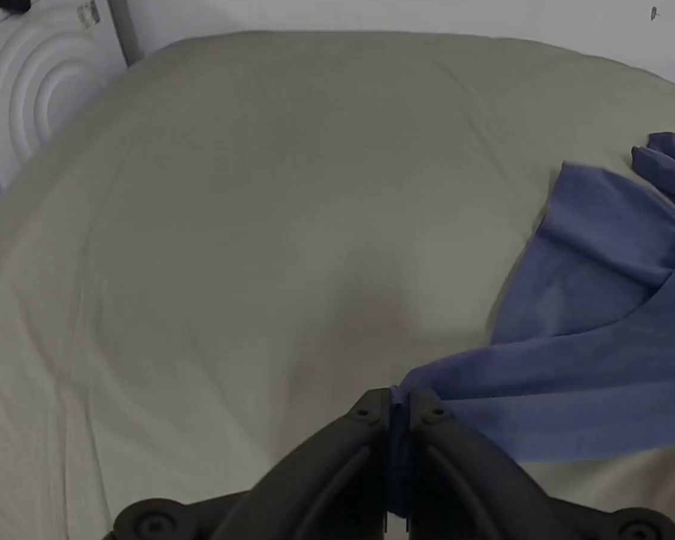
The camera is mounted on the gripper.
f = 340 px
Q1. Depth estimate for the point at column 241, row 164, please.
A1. Approximately 34 centimeters.

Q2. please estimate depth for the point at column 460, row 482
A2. Approximately 6 centimeters.

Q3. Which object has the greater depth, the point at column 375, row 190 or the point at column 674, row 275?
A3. The point at column 375, row 190 is the farther one.

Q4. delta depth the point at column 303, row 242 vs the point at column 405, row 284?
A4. Roughly 4 centimeters farther from the camera.

